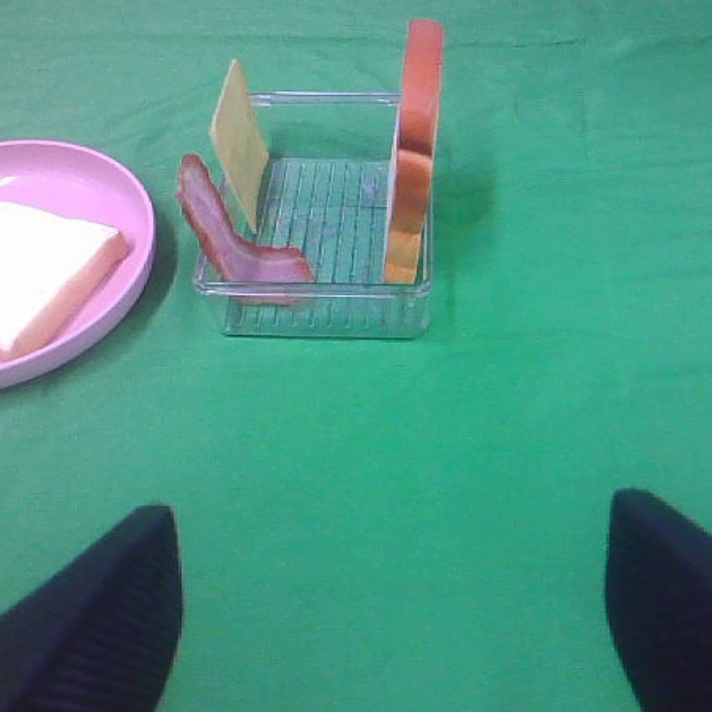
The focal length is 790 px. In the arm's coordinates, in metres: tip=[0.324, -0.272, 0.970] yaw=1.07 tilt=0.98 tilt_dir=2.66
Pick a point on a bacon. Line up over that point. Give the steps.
Bacon: pixel (237, 258)
Spot straight below the gripper: below the picture
Offset right in the picture: about -0.089 m
Offset up in the picture: about 0.284 m
Picture right, in the arm's axes = (cos(yaw), sin(yaw)) = (cos(1.07), sin(1.07)) = (0.480, 0.877)
Picture up, in the arm's axes = (-sin(yaw), cos(yaw)) = (-0.877, 0.480)
Move = offset right * picture right + offset up * picture up = -0.089 * (0.480, 0.877) + 0.284 * (-0.877, 0.480) = (-0.292, 0.058) m
New position = tip + move = (0.324, -0.272) + (-0.292, 0.058) = (0.032, -0.214) m
Distance to move = sqrt((-0.292)^2 + 0.058^2) = 0.298 m
Lined up before moving (within 0.02 m)? 0.298 >= 0.02, so no
